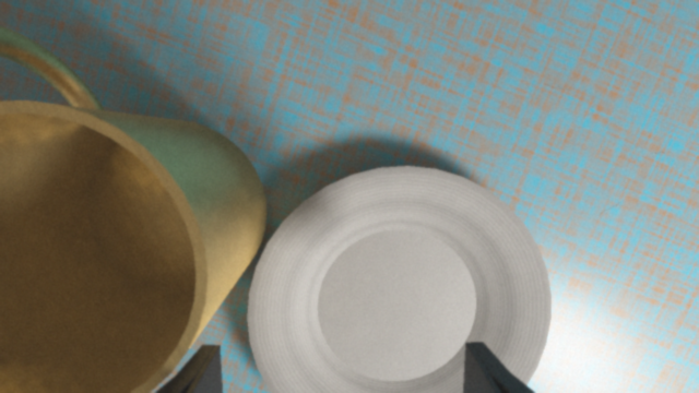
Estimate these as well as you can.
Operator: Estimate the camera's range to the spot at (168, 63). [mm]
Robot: 180 millimeters
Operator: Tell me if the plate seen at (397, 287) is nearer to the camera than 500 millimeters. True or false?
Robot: True
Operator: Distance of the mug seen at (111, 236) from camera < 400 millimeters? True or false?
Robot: True
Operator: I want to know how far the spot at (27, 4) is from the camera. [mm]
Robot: 174 millimeters
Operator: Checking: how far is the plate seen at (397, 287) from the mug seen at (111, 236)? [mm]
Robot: 139 millimeters
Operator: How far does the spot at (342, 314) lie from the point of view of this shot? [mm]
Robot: 196 millimeters
